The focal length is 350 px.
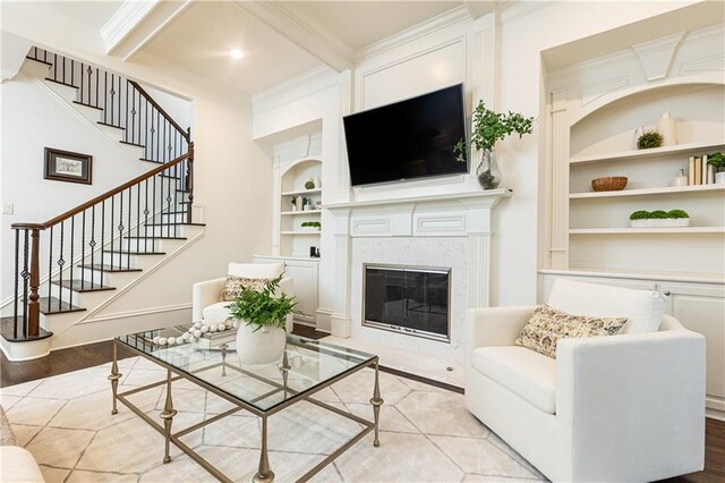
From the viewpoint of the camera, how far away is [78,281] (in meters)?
3.82

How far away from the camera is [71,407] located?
2115mm

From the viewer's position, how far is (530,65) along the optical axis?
9.14ft

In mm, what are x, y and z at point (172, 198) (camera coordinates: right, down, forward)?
(-2768, -620, 5070)

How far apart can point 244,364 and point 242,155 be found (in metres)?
3.62

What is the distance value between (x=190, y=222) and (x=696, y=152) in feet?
15.8

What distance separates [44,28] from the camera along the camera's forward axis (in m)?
3.06

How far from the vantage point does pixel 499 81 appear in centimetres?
293

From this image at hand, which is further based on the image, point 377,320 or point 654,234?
point 377,320

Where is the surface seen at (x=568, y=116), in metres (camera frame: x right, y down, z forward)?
(1.73, -1.05, 2.93)

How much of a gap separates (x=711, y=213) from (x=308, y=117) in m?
3.83

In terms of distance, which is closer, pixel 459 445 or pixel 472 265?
pixel 459 445

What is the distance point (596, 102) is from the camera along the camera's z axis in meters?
2.81

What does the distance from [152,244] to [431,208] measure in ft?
10.9

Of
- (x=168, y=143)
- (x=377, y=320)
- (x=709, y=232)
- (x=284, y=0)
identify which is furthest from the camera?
(x=168, y=143)

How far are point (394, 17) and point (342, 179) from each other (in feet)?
5.25

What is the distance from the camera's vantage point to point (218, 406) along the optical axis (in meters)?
2.14

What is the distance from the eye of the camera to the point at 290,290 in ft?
11.9

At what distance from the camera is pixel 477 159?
2.99 metres

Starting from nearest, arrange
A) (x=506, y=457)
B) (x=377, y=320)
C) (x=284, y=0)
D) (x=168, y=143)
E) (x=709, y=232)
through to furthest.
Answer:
(x=506, y=457) < (x=709, y=232) < (x=284, y=0) < (x=377, y=320) < (x=168, y=143)

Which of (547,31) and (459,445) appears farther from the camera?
(547,31)

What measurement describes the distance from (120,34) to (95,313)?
8.63ft

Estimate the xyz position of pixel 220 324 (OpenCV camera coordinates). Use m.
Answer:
(-0.93, 0.54, 2.26)
